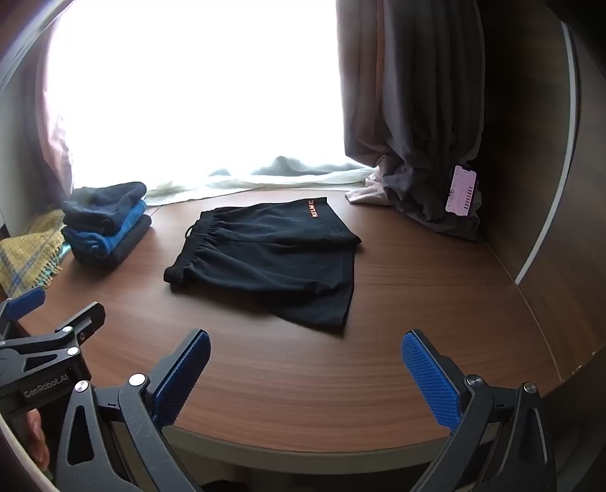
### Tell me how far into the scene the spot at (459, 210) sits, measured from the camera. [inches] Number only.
20

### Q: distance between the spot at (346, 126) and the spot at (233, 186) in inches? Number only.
15

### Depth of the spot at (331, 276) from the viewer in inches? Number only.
15

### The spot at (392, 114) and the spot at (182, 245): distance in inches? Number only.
21

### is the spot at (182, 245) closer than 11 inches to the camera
No

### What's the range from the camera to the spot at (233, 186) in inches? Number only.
27

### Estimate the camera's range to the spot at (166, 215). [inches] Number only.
23

